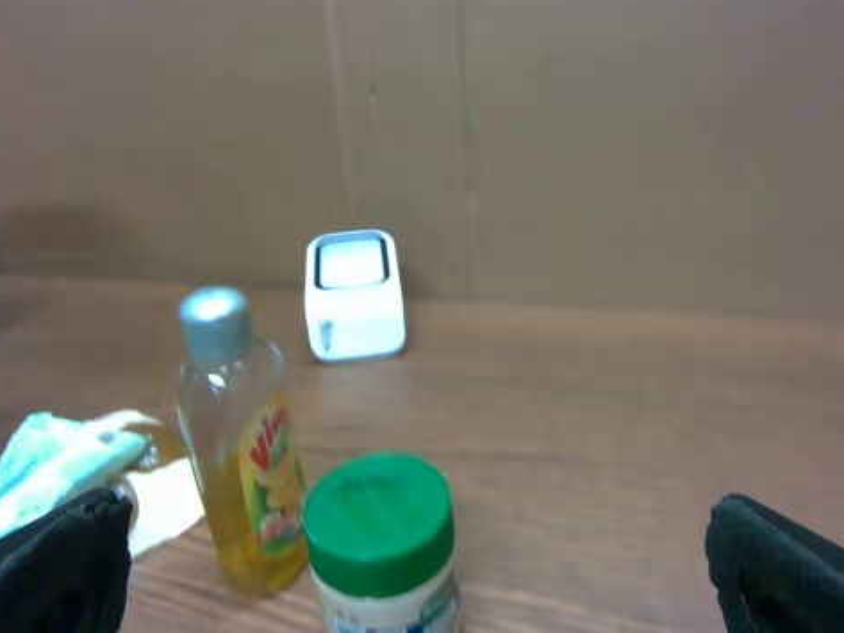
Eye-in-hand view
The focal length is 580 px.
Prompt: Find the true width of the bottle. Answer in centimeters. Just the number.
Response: 4.9

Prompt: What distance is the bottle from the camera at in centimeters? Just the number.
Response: 27.3

